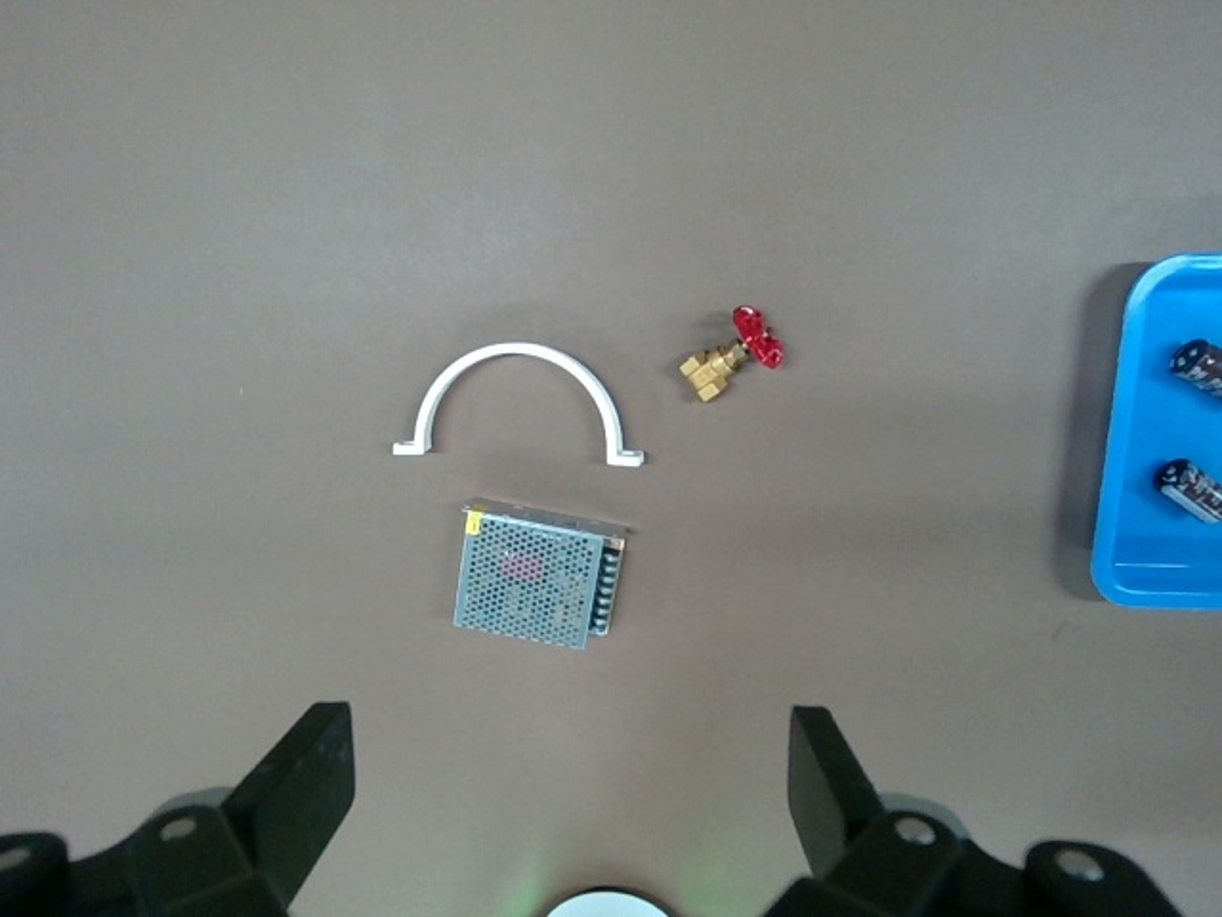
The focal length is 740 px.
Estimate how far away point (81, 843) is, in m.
0.713
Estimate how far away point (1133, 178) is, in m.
0.531
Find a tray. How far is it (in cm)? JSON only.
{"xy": [1156, 558], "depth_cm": 58.5}
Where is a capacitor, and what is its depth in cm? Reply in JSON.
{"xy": [1177, 478], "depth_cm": 55.4}
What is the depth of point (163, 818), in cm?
10.5
